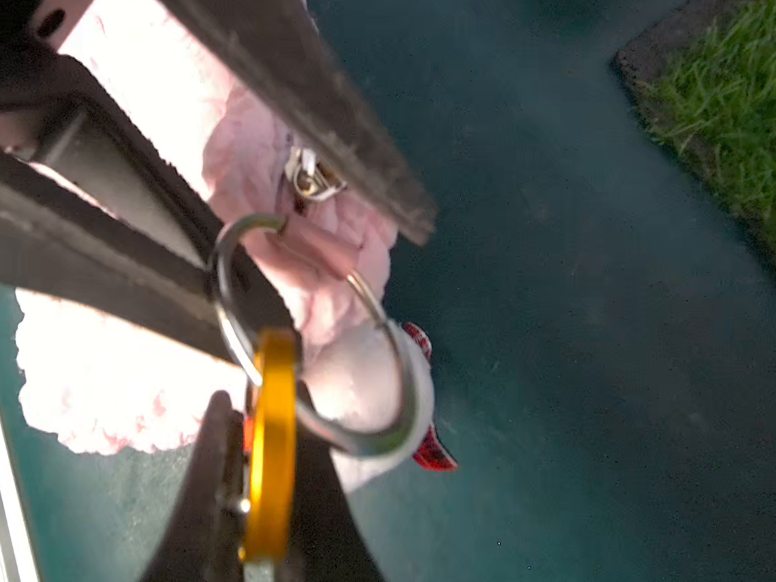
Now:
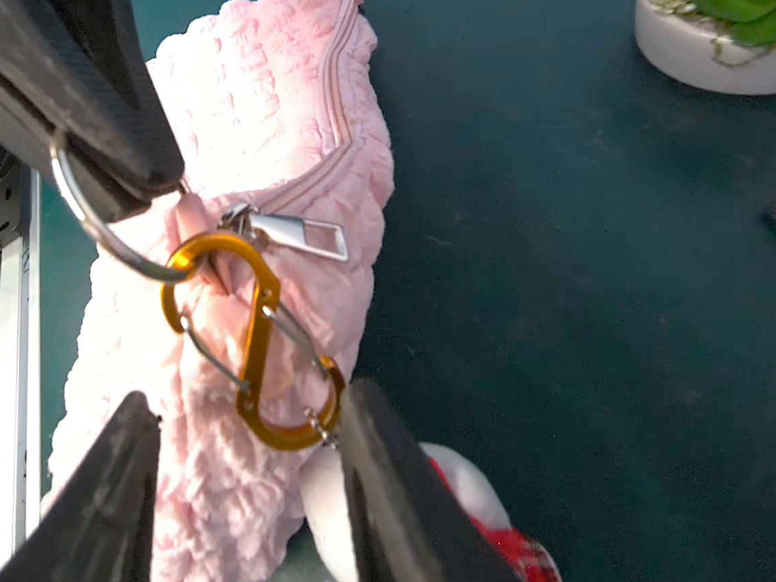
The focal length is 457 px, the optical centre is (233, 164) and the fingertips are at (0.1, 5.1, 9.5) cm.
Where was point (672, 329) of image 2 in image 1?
[533, 160]
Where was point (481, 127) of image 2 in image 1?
out of view
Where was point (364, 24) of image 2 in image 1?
out of view
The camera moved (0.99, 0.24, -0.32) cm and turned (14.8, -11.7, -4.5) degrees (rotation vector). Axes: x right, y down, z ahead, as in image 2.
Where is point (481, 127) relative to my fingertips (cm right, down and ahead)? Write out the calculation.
Match in image 1: out of view, so can't triangulate
Depth: about 25.5 cm
Right of the camera: about 13.8 cm
Down from the camera: about -1.9 cm
From the fingertips = (right, down, depth) - fingertips = (13.8, -1.9, 25.5) - (0.1, 5.1, 9.5) = (13.7, -7.0, 16.0) cm
Between the fingers? no
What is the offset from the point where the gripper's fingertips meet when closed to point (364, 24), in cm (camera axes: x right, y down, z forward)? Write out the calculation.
Match in image 1: out of view, so can't triangulate
Depth: about 26.1 cm
Right of the camera: about 7.4 cm
Down from the camera: about -7.4 cm
From the fingertips = (right, down, depth) - fingertips = (7.4, -7.4, 26.1) - (0.1, 5.1, 9.5) = (7.3, -12.5, 16.6) cm
Between the fingers? no
